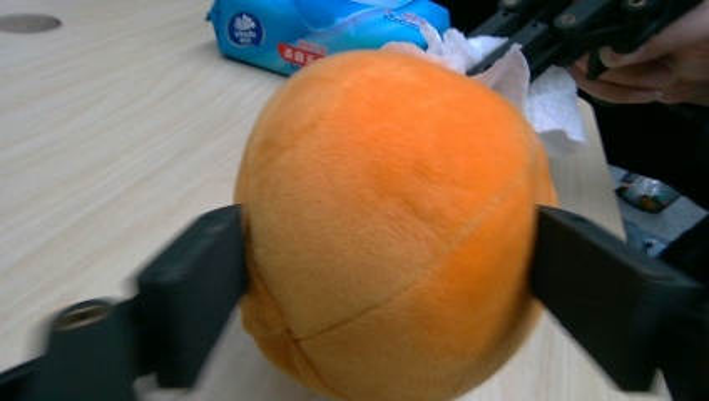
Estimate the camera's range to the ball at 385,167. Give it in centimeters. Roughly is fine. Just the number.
8

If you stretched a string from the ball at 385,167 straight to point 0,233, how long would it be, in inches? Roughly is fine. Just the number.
8

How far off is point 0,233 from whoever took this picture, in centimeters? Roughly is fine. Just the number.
17

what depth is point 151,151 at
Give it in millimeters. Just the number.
227

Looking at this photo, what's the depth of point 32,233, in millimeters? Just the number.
172

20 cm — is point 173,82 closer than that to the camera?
no

